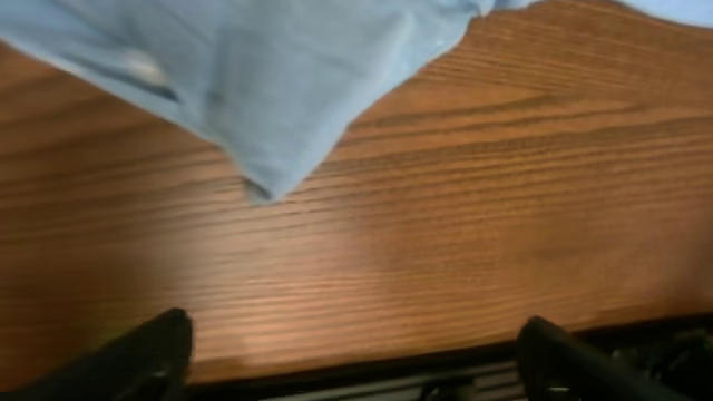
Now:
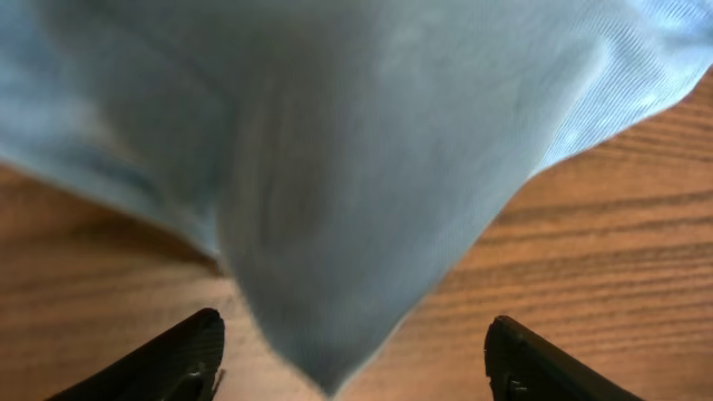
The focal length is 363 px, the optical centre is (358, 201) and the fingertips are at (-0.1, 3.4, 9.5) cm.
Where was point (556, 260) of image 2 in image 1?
[419, 151]
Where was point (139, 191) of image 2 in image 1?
[164, 99]
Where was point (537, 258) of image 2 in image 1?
[406, 150]
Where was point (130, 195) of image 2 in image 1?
[157, 102]
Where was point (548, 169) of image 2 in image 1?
[401, 90]
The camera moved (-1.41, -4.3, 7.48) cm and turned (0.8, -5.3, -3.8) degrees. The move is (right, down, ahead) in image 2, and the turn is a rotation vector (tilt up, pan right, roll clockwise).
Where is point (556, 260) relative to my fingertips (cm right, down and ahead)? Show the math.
Same point in image 1: (419, 151)
Lens distortion: small
Without the rotation = (419, 151) rotated by (-0.8, 5.3, 3.8) degrees = (457, 161)
Disparity in x = 457 − 556 = -99 px
Pixels from centre = 457 − 358 = 99 px
Depth = (focal length × move right − pixels from centre × move ahead) ÷ disparity = (363 × (-1.41) − 99 × 7.48) ÷ (-99) = (-511.83 − 740.52) ÷ (-99) = -1252.35 ÷ (-99) = 12.6 cm
Right of the camera = (x − centre x) × depth ÷ focal length = (556 − 358) × 12.6 ÷ 363 = 6.9 cm
Down from the camera = (y − centre y) × depth ÷ focal length = (260 − 201) × 12.6 ÷ 363 = 2.0 cm
From the fingertips = (right, down, depth) − fingertips = (6.9, 2.0, 12.6) − (-0.1, 3.4, 9.5) = (7.0, -1.4, 3.1) cm
Between the fingers? no
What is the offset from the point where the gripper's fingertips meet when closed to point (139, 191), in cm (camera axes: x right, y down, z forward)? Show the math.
Same point in image 1: (164, 99)
Lens distortion: small
Without the rotation = (164, 99) rotated by (-0.8, 5.3, 3.8) degrees = (212, 98)
Disparity in y = 98 − 191 = -93 px
Pixels from centre = 98 − 201 = -103 px
Depth = (focal length × move down − pixels from centre × move ahead) ÷ disparity = (363 × (-4.3) − (-103) × 7.48) ÷ (-93) = (-1560.9 − (-770.44)) ÷ (-93) = -790.46 ÷ (-93) = 8.5 cm
Right of the camera = (x − centre x) × depth ÷ focal length = (139 − 358) × 8.5 ÷ 363 = -5.1 cm
Down from the camera = (y − centre y) × depth ÷ focal length = (191 − 201) × 8.5 ÷ 363 = -0.2 cm
From the fingertips = (right, down, depth) − fingertips = (-5.1, -0.2, 8.5) − (-0.1, 3.4, 9.5) = (-5.0, -3.6, -1.0) cm
Between the fingers? no
